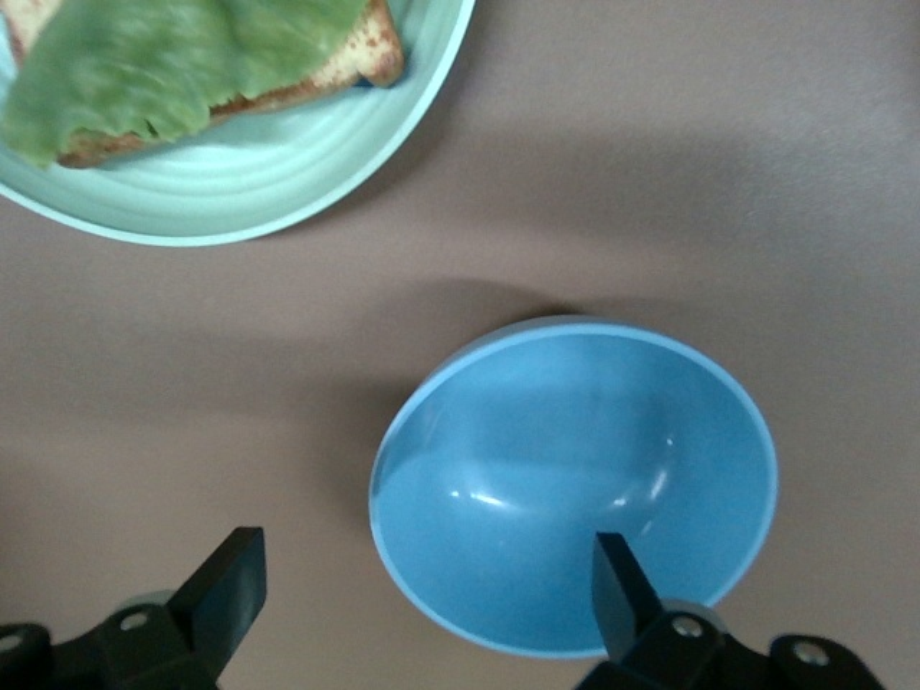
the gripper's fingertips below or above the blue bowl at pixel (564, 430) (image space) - below
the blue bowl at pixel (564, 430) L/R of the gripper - right
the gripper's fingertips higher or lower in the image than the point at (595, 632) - higher
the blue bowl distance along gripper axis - 69 mm
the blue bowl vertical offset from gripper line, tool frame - up 23 mm
